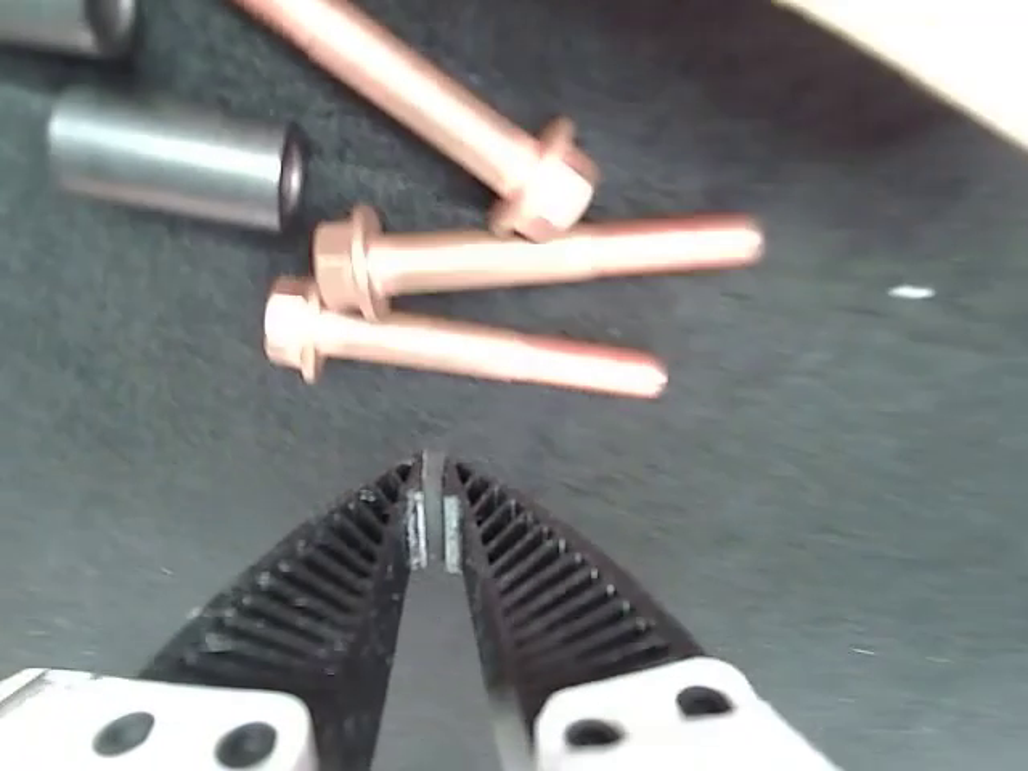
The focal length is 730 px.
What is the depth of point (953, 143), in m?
0.113
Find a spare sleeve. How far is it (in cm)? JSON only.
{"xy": [167, 158], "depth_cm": 12.4}
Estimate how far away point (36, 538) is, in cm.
20.4
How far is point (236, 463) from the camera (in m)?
0.177
